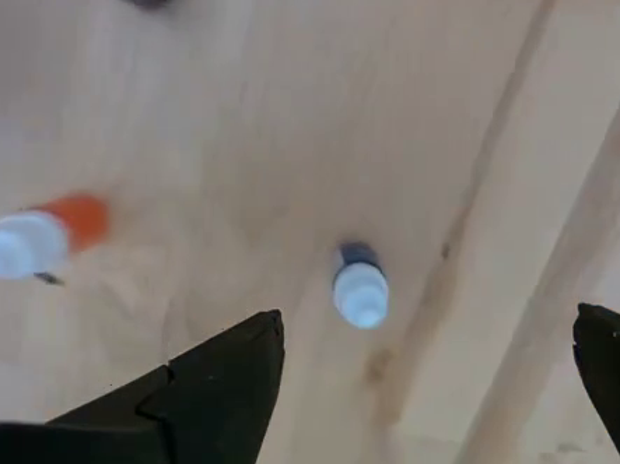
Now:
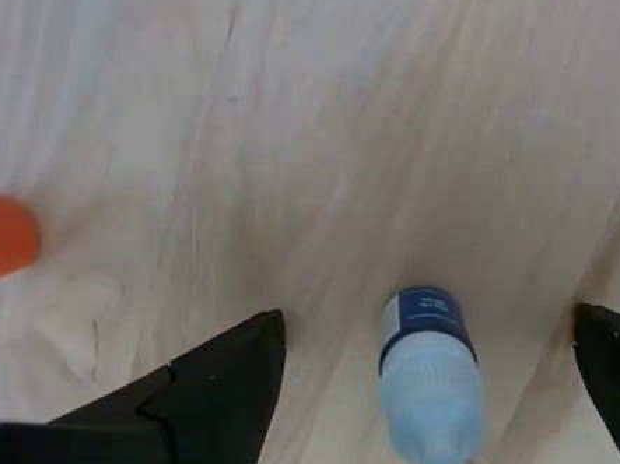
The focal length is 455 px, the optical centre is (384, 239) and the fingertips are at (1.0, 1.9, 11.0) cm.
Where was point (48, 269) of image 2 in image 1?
[114, 242]
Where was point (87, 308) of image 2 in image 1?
[141, 267]
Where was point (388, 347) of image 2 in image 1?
[337, 274]
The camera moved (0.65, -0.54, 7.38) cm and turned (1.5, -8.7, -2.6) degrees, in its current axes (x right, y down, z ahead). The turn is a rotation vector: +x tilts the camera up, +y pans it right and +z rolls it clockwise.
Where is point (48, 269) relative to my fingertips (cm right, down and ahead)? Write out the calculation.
Same point in image 1: (114, 242)
Lens distortion: small
Without the rotation = (114, 242) rotated by (-1.5, 8.7, 2.6) degrees = (200, 243)
Disparity in x = 200 - 48 = 152 px
Pixels from centre = 200 - 384 = -184 px
Depth = (focal length * move right - pixels from centre * move ahead) / disparity = (455 * 0.65 - (-184) * 7.38) / 152 = (295.75 - (-1357.92)) / 152 = 1653.67 / 152 = 10.9 cm
Right of the camera ≈ -8.2 cm
Down from the camera ≈ 0.7 cm
Offset = (right, down, depth) - fingertips = (-8.2, 0.7, 10.9) - (1.0, 1.9, 11.0) = (-9.2, -1.2, -0.1) cm
Is that point where the fingertips would close? no
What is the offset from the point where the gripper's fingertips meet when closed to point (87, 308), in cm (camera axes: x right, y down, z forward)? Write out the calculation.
Same point in image 1: (141, 267)
Lens distortion: small
Without the rotation = (141, 267) rotated by (-1.5, 8.7, 2.6) degrees = (222, 268)
Disparity in x = 222 - 87 = 135 px
Pixels from centre = 222 - 384 = -162 px
Depth = (focal length * move right - pixels from centre * move ahead) / disparity = (455 * 0.65 - (-162) * 7.38) / 135 = (295.75 - (-1195.56)) / 135 = 1491.31 / 135 = 11.0 cm
Right of the camera = (x - centre x) * depth / focal length = (87 - 384) * 11.0 / 455 = -7.2 cm
Down from the camera = (y - centre y) * depth / focal length = (308 - 239) * 11.0 / 455 = 1.7 cm
Offset = (right, down, depth) - fingertips = (-7.2, 1.7, 11.0) - (1.0, 1.9, 11.0) = (-8.2, -0.2, 0.0) cm
Is that point where the fingertips would close? no
